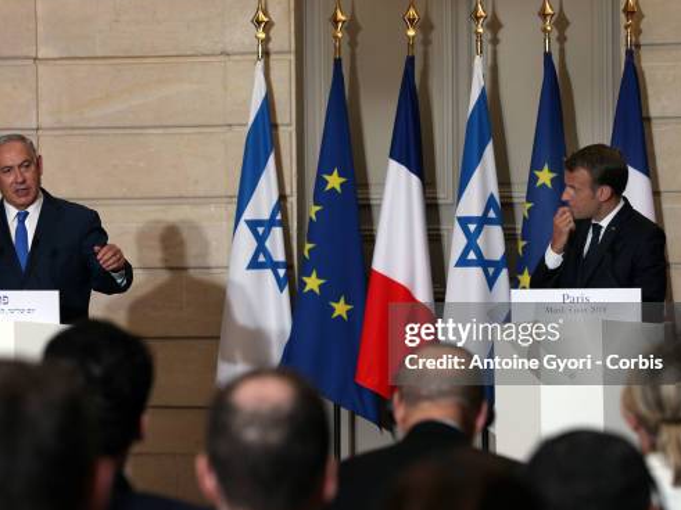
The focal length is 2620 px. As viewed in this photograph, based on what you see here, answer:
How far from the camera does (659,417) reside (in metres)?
6.02

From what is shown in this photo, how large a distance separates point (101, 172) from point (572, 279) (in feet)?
13.5

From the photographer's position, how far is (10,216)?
11.4 m

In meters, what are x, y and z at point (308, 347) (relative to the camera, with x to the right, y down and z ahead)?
(-0.17, 0.49, 14.02)

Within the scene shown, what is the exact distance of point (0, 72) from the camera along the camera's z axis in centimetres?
1485

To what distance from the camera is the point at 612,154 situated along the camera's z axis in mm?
11325

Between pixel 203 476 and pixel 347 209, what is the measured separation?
34.1ft

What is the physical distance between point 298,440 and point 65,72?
1124cm

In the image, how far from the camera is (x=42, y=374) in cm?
312

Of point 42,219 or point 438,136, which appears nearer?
point 42,219

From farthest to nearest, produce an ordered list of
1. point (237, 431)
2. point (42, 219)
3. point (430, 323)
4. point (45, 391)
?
1. point (430, 323)
2. point (42, 219)
3. point (237, 431)
4. point (45, 391)

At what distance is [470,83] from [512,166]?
1.72ft

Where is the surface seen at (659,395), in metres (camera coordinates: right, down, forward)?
(0.74, 0.32, 6.06)

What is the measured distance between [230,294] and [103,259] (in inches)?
145

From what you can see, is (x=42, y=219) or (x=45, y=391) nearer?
(x=45, y=391)

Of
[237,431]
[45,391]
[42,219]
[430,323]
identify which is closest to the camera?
[45,391]

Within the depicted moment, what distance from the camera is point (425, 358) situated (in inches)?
261

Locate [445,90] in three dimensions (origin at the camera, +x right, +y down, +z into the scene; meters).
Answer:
(0.60, -0.93, 14.89)

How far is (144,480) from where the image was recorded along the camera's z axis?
14742 millimetres

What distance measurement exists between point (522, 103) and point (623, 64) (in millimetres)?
625

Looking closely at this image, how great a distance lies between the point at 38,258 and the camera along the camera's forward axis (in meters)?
11.2

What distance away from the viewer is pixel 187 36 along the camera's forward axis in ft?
48.2

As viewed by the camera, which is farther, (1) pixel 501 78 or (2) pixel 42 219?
(1) pixel 501 78
